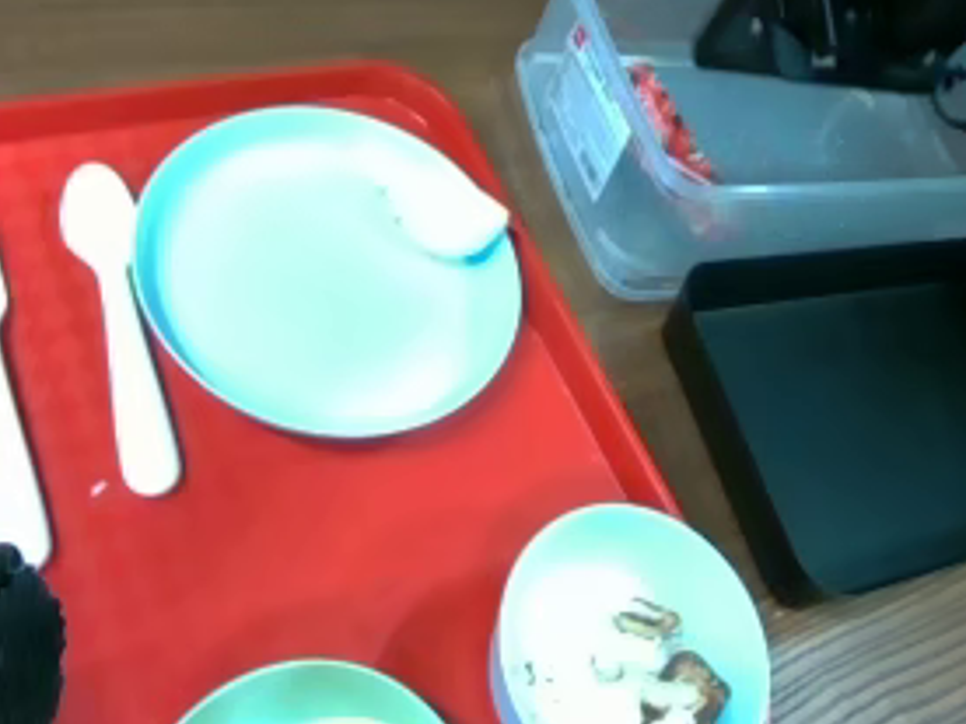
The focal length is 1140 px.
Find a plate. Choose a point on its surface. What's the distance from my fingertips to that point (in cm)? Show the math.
Where the fingertips would meet: at (589, 605), depth ≈ 9.5 cm
Plate: at (337, 334), depth ≈ 53.1 cm
Forward = object depth - fingertip depth = 53.1 - 9.5 = 43.6 cm
Right of the fingertips ≈ -12.2 cm
Down from the fingertips ≈ 2.7 cm
Straight-line distance = √(forward² + right² + down²) = √(43.6² + (-12.2)² + 2.7²) = 45.4 cm
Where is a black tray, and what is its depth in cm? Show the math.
Pixel: (915, 431)
Opposite edges: (859, 251), (954, 561)
Span in pixels = √((954 - 859)² + (561 - 251)²) = 324 px
True span ≈ 18.1 cm
Distance from the camera = focal length × true span / span in pixels = 1140 × 18.1 / 324 = 63.7 cm
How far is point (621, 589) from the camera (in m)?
0.51
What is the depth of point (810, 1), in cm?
45.9
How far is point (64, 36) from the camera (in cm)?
57.5
